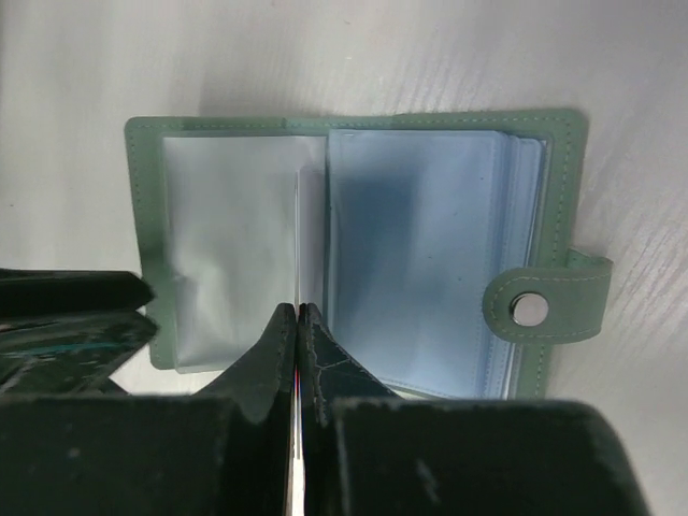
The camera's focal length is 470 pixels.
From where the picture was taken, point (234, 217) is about 183 millimetres away.
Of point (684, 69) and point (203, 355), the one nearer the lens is point (684, 69).
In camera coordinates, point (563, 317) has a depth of 151 millimetres.
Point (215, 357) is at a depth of 198 millimetres.
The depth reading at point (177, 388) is 254 millimetres.
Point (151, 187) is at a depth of 179 millimetres.
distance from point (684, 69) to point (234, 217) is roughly 147 millimetres
